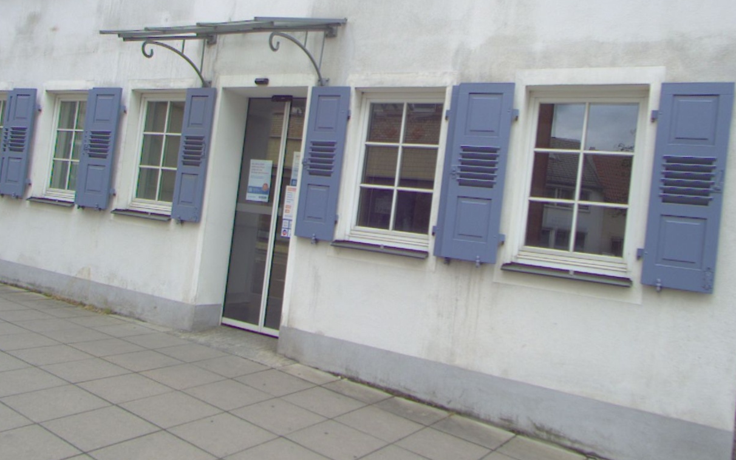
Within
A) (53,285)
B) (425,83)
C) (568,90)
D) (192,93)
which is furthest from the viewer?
(53,285)

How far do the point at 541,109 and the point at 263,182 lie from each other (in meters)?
3.00

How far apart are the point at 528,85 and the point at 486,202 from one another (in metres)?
0.93

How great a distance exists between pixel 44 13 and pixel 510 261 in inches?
266

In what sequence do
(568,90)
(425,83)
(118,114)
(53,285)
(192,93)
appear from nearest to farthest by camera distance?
(568,90)
(425,83)
(192,93)
(118,114)
(53,285)

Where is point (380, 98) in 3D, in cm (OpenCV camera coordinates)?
(11, -115, 538)

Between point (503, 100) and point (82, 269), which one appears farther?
point (82, 269)

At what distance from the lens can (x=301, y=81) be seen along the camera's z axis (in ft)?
18.4

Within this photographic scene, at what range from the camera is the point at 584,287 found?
4.32 metres

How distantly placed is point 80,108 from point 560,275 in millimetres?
6189

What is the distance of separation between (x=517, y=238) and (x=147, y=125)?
4478 millimetres

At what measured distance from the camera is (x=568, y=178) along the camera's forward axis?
8344 millimetres

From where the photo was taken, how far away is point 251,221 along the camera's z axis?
8.90 meters

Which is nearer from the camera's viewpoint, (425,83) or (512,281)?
(512,281)

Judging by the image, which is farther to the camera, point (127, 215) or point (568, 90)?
point (127, 215)

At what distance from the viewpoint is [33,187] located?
7546 millimetres

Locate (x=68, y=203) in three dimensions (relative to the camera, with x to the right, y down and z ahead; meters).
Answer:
(-3.73, -0.32, 7.44)

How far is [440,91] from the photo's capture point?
5.01 meters

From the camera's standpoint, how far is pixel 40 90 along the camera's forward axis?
25.0 feet

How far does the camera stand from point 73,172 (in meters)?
7.50

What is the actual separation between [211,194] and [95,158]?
1.74m

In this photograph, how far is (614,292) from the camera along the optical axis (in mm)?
4206

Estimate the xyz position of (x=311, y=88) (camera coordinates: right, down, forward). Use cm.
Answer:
(-53, -127, 556)
